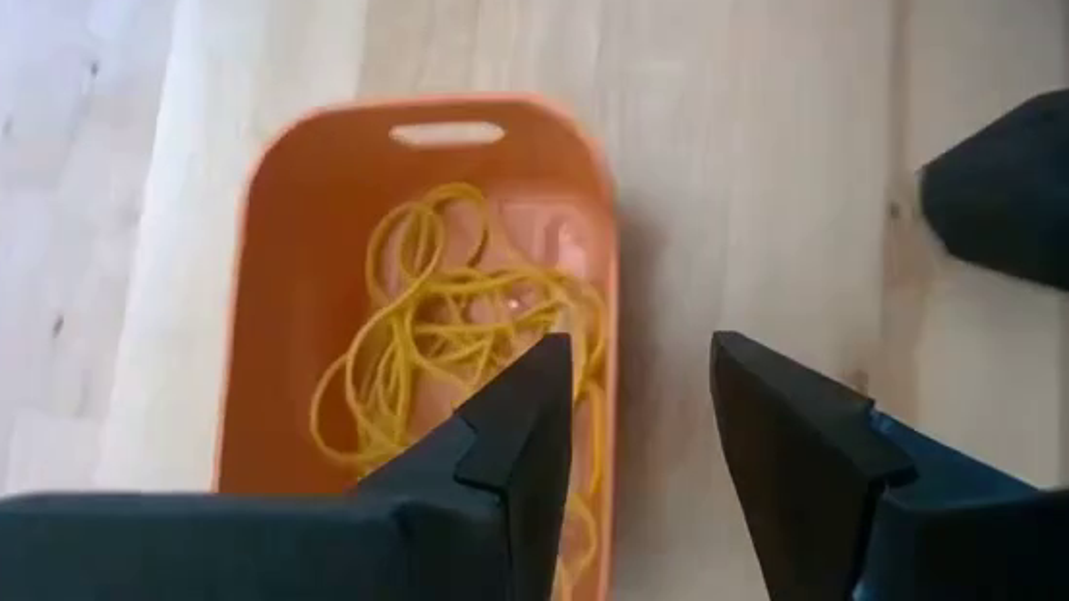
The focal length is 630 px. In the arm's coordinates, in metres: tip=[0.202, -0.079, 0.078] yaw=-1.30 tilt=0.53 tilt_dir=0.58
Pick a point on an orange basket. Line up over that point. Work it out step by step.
Orange basket: at (339, 172)
Where the gripper would land: (664, 363)
Error right in the picture ≈ -0.096 m
Error up in the picture ≈ 0.058 m
Picture right, in the arm's axes = (cos(yaw), sin(yaw)) = (cos(-1.30), sin(-1.30)) = (0.267, -0.964)
Picture up, in the arm's axes = (-sin(yaw), cos(yaw)) = (0.964, 0.267)
Move = error right × picture right + error up × picture up = -0.096 × (0.267, -0.964) + 0.058 × (0.964, 0.267) = (0.030, 0.108) m
Target = tip + move = (0.202, -0.079) + (0.030, 0.108) = (0.232, 0.029) m
Length of the move = √(0.030² + 0.108²) = 0.112 m
Lined up to begin with (within 0.02 m)? 0.112 ≥ 0.02, so no
